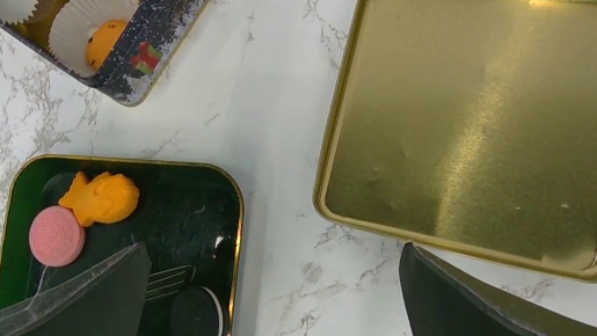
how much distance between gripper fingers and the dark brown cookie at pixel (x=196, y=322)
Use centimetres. 15.3 centimetres
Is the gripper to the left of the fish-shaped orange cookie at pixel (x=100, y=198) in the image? No
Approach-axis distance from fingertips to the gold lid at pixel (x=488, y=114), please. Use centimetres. 13.6 centimetres
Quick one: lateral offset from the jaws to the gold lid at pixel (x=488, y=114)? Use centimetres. 13.3 centimetres to the right
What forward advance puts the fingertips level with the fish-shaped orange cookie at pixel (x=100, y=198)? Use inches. 4.8 inches
